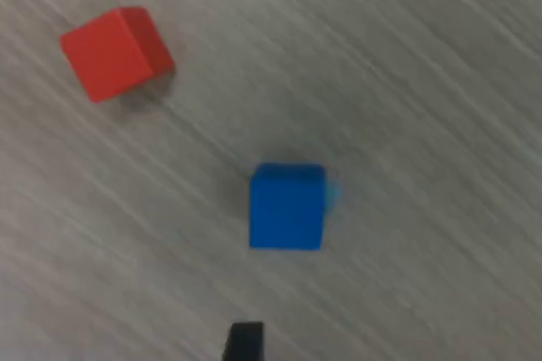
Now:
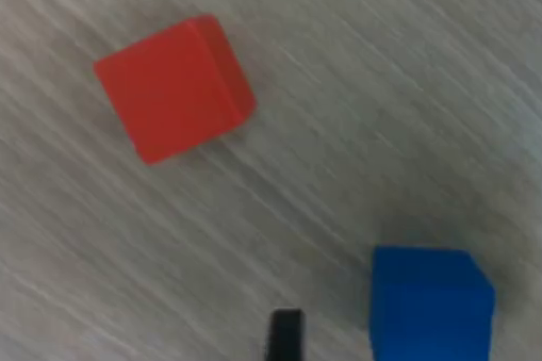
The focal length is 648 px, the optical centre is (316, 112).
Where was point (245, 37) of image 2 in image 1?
[166, 22]
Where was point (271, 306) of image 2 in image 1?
[192, 208]
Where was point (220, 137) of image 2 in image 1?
[153, 91]
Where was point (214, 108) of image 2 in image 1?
[134, 65]
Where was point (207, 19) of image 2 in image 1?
[134, 9]
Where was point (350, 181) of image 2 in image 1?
[242, 120]
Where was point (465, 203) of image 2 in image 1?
[322, 134]
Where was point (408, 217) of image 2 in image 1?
[283, 144]
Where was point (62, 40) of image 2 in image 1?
[46, 27]
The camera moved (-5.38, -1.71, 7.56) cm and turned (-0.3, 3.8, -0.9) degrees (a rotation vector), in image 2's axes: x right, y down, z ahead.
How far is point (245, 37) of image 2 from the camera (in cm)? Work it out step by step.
In image 1: (166, 22)
Lens distortion: small
Without the rotation = (166, 22) rotated by (0.3, -3.8, 0.9) degrees = (121, 14)
Shift in x = 121 - 245 = -124 px
Pixels from centre = 121 - 316 = -195 px
Depth = (focal length * move right - pixels from centre * move ahead) / shift = (648 * (-5.38) - (-195) * 7.56) / (-124) = (-3486.24 - (-1474.2)) / (-124) = -2012.04 / (-124) = 16.2 cm
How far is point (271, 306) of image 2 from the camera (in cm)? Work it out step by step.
In image 1: (192, 208)
Lens distortion: small
Without the rotation = (192, 208) rotated by (0.3, -3.8, 0.9) degrees = (145, 204)
Shift in x = 145 - 271 = -126 px
Pixels from centre = 145 - 316 = -171 px
Depth = (focal length * move right - pixels from centre * move ahead) / shift = (648 * (-5.38) - (-171) * 7.56) / (-126) = (-3486.24 - (-1292.76)) / (-126) = -2193.48 / (-126) = 17.4 cm
